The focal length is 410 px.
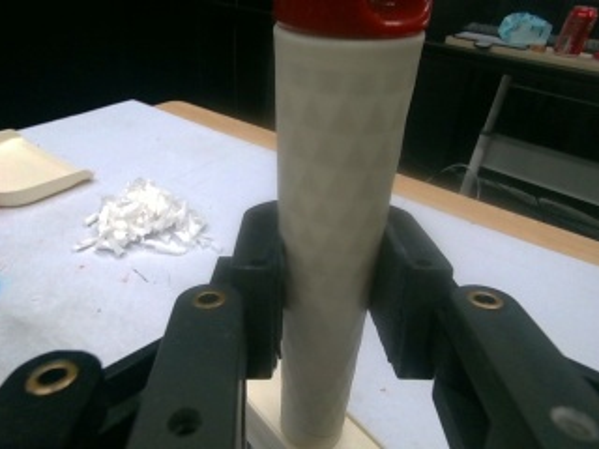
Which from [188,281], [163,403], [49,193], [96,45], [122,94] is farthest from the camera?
[122,94]

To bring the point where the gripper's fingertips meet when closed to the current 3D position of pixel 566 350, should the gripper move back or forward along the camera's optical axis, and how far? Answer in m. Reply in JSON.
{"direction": "forward", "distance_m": 0.206}

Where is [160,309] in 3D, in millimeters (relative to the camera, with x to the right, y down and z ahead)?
(-109, 67, 315)

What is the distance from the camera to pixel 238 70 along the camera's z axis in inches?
61.51

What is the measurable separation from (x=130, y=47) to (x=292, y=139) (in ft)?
4.589

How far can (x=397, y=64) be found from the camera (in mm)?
62

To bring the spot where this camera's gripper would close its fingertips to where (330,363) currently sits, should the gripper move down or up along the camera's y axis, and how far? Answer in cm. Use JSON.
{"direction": "down", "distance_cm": 2.9}

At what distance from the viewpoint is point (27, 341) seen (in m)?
0.279

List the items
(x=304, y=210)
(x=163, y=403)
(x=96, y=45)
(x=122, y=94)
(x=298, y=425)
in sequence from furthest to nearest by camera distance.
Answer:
1. (x=122, y=94)
2. (x=96, y=45)
3. (x=298, y=425)
4. (x=304, y=210)
5. (x=163, y=403)

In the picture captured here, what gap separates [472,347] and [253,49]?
1633 mm

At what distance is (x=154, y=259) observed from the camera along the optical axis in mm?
365

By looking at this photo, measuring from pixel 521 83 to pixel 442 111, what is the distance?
13.56 inches

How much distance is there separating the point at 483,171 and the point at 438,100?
1.177 feet

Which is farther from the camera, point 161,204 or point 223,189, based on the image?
point 223,189

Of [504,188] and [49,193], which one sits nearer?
[49,193]

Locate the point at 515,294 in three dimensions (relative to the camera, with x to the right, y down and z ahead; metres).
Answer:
(0.195, 0.063, 0.370)

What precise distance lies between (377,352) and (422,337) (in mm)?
235

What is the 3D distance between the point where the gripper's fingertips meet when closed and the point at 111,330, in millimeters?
244

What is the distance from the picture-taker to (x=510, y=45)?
1122 mm

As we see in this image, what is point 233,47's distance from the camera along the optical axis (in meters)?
1.506

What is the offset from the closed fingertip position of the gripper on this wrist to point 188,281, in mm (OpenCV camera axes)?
(-101, 42, 232)

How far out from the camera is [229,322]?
65 millimetres

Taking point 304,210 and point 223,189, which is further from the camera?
point 223,189

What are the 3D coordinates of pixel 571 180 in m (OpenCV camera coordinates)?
(1.021, -0.165, 1.539)

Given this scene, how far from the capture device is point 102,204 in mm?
407

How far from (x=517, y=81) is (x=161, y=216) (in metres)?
1.498

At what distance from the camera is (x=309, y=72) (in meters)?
0.063
